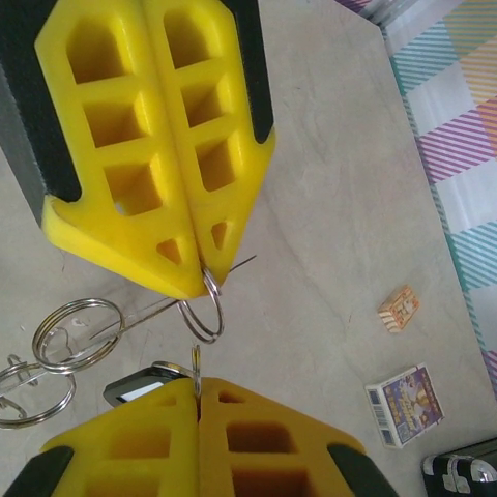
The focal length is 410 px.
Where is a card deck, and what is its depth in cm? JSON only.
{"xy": [406, 404], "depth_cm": 39.7}
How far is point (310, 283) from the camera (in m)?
0.41
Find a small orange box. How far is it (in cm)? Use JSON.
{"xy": [399, 308], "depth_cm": 44.9}
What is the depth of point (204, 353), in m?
0.32
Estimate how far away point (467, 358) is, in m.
0.52
